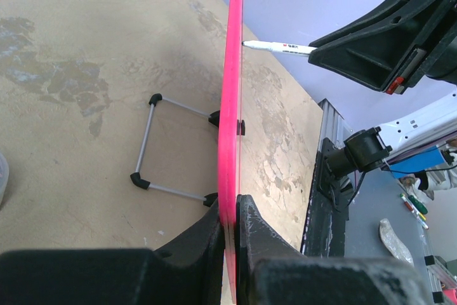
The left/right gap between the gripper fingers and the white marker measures 1.2 in right.
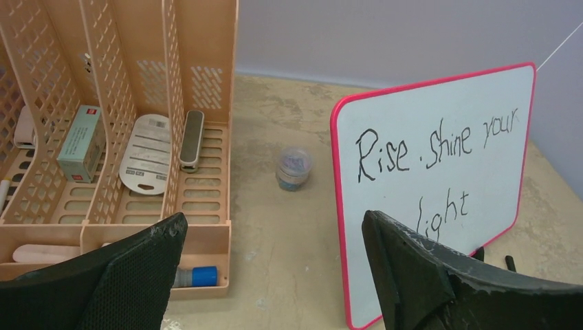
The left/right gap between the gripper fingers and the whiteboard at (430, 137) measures 6.9 in right.
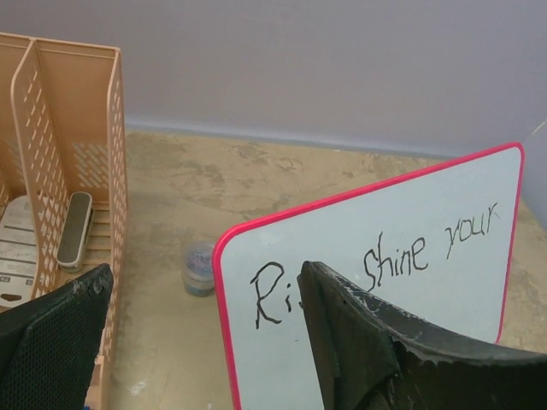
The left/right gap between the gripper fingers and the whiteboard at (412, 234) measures 7.5 in right.
